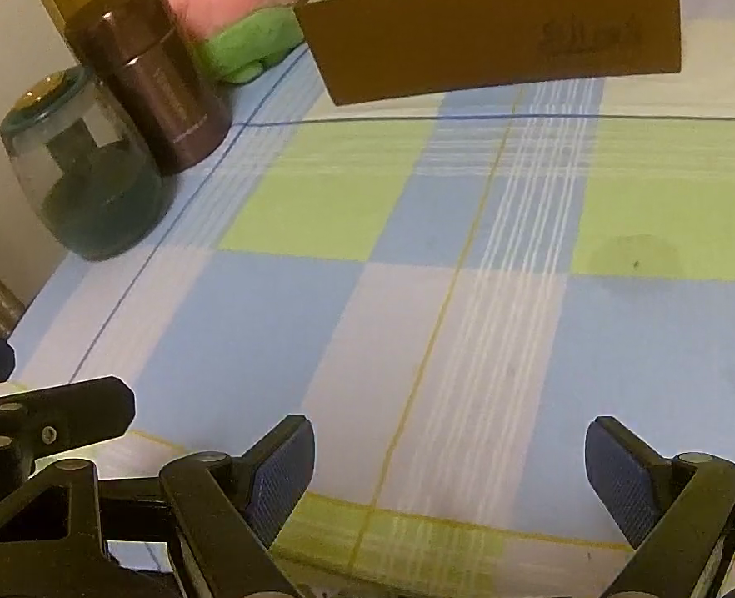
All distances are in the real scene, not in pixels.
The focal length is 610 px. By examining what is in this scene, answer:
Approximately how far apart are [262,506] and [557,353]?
0.285 m

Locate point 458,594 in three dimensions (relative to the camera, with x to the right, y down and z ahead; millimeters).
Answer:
(42, 148, 285)

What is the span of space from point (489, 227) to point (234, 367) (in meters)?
0.207

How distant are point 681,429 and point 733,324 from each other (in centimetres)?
7.8

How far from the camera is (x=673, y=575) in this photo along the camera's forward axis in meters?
0.060

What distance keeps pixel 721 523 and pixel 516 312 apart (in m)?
0.321

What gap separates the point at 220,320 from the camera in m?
0.467

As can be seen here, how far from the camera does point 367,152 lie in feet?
1.799

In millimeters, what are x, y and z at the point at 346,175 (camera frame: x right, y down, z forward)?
(-19, -107, 535)

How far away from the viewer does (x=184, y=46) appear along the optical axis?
0.576 metres

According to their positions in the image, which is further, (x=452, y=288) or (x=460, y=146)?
(x=460, y=146)

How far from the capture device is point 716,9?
529 millimetres

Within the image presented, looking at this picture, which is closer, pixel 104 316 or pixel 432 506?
pixel 432 506

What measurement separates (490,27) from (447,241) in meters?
0.207

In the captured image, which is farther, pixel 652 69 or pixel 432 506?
pixel 652 69

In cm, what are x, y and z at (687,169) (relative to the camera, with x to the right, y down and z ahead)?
(23.6, -9.6, 41.3)

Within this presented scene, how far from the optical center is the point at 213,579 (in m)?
0.065

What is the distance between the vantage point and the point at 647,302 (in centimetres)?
35.6

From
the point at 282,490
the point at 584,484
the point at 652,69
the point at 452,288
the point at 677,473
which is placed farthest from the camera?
the point at 652,69

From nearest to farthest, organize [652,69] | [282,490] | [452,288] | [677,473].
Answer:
[677,473]
[282,490]
[452,288]
[652,69]

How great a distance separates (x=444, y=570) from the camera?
0.296 m

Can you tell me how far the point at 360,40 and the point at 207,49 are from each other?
0.212 m

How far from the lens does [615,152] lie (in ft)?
1.476
